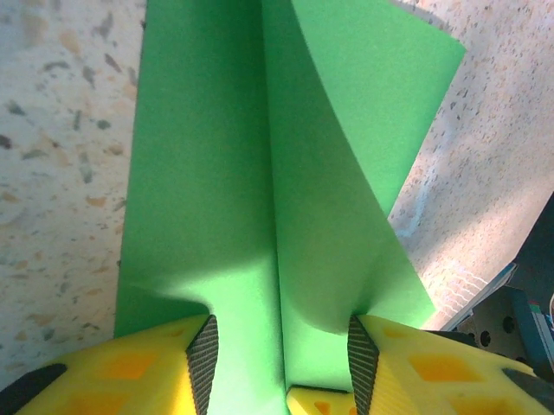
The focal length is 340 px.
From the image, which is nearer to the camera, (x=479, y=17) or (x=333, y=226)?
(x=333, y=226)

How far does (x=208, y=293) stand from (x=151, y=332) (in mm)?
17

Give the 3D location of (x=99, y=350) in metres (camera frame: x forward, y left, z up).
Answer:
(0.069, 0.036, -0.030)

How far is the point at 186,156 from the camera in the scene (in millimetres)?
66

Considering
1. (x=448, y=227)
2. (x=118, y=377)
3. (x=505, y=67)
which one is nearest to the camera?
(x=118, y=377)

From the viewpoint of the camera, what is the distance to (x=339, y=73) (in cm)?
8.1

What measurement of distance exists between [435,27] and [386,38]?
29 millimetres

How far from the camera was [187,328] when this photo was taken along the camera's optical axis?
79 mm

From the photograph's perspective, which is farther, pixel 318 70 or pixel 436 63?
pixel 436 63

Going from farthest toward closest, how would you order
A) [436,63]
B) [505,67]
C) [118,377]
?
[505,67], [436,63], [118,377]

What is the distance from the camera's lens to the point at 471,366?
0.063 metres

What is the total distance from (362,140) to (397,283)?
0.044m

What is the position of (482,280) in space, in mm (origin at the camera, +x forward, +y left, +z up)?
(411, -253, -91)

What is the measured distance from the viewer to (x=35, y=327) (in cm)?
6.1

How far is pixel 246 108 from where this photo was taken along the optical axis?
0.231 feet

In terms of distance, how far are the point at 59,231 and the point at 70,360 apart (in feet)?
0.090

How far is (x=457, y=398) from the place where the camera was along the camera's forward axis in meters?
0.056

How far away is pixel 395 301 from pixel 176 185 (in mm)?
76

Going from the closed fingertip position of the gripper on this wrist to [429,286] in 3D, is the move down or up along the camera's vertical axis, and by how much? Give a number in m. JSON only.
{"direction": "down", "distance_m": 0.024}

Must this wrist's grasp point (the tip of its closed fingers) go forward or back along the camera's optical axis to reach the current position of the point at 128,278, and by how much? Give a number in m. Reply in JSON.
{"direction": "back", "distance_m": 0.024}

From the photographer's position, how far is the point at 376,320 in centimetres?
8.3

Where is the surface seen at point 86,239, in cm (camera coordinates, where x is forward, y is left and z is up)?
(6.0, 3.4, -0.6)

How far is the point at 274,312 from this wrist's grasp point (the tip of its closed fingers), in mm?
21

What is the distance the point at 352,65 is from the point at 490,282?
0.506m

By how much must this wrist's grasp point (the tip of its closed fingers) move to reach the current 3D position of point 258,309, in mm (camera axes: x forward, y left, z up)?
(13, 7, 2)

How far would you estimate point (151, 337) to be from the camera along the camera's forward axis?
7.4cm
